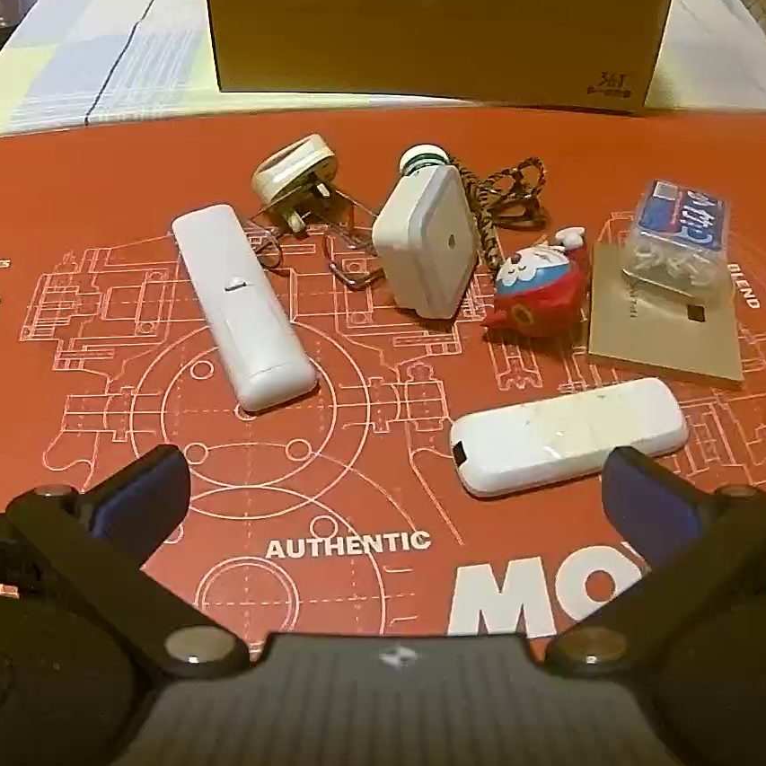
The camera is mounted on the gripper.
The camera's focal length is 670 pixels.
**To centre the white remote-like bar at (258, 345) in the next shot, should the wrist yaw right or left?**
left

**Suppose someone pokes the white remote-like bar so it slides right in the picture; does it go toward the centre or away from the centre of the frame?**
toward the centre

